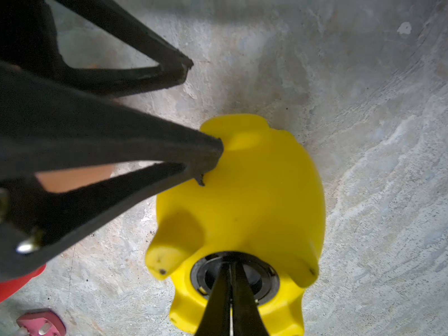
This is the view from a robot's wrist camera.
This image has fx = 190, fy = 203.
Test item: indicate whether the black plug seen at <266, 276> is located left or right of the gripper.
right

